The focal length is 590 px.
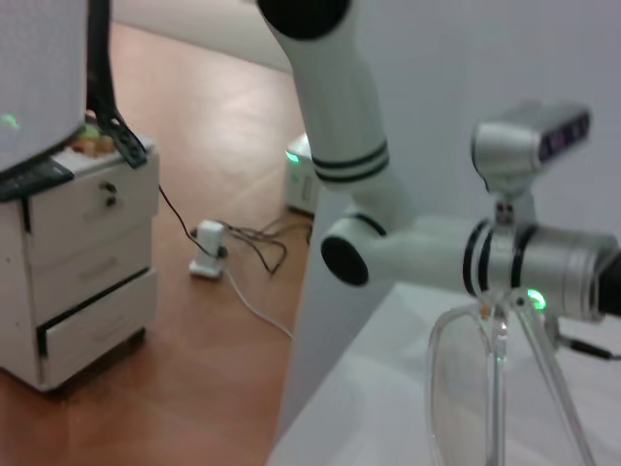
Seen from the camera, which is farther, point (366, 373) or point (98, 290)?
point (98, 290)

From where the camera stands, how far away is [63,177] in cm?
111.3

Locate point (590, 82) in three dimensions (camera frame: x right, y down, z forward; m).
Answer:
(0.276, -0.155, 0.599)

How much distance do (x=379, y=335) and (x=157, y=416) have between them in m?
0.988

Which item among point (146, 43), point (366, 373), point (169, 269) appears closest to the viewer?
point (366, 373)

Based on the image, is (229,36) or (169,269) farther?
(229,36)

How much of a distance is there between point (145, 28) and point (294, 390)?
364.3 cm

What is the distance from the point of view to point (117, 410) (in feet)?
4.510

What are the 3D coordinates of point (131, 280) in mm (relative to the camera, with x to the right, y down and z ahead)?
(-452, 107, 1437)

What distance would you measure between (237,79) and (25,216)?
8.535ft

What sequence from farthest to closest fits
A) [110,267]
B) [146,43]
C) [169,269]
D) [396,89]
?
1. [146,43]
2. [169,269]
3. [110,267]
4. [396,89]

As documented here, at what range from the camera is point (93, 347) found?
1.398m

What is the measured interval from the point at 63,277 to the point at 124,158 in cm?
28.0

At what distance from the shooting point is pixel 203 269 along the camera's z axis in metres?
1.829

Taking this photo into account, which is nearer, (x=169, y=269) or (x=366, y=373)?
(x=366, y=373)

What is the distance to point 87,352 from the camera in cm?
138.4

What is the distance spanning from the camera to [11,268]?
1.168 m

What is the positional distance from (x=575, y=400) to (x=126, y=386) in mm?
1164

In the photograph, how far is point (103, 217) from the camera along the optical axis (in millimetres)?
1255

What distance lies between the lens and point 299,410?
981 millimetres

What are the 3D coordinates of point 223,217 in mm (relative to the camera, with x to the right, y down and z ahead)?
(-346, -67, 2179)

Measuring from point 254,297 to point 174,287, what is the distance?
24.4 centimetres

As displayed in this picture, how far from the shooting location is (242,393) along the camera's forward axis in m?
1.483
